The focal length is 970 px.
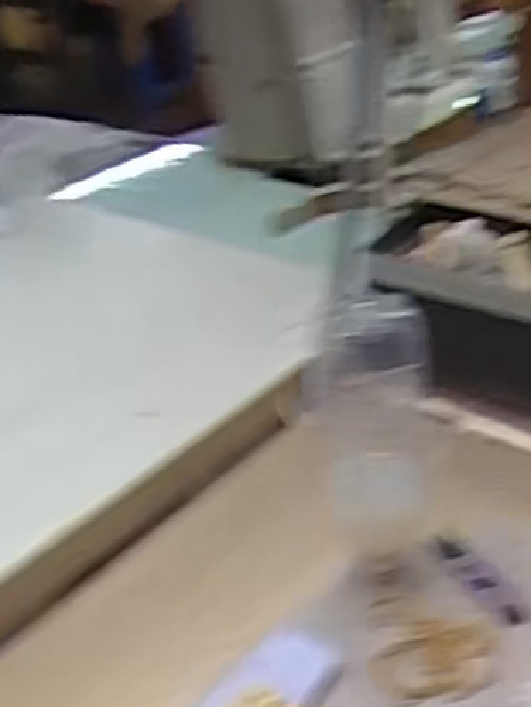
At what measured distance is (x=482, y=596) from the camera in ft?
2.004

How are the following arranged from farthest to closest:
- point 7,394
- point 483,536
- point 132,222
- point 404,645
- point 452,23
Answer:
point 452,23, point 132,222, point 7,394, point 483,536, point 404,645

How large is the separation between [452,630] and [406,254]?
1.154 ft

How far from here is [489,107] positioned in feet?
3.611

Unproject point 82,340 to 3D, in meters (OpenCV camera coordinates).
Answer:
(-0.172, -0.010, 0.943)

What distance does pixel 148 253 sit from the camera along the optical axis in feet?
3.395

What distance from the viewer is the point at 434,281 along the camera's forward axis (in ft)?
2.581

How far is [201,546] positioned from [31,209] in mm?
602

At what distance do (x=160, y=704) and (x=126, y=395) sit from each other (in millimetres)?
358

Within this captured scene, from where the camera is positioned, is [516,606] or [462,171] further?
[462,171]

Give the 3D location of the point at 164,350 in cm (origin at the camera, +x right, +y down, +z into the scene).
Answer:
(-9.5, -0.1, 93.1)

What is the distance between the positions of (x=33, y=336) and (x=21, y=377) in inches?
2.50

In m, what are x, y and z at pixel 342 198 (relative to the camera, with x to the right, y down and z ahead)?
(0.086, -0.169, 1.087)

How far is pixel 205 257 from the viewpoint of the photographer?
1.004 meters

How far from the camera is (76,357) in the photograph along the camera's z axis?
925 millimetres

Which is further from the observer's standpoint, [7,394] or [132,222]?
[132,222]

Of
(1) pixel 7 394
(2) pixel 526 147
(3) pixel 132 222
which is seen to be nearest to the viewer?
(1) pixel 7 394

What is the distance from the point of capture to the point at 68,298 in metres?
0.977

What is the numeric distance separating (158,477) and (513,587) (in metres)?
0.274

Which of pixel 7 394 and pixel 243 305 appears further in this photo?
pixel 243 305

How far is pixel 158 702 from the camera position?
1.943 ft

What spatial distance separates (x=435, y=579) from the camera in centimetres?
62.6

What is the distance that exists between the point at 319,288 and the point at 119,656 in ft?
1.556
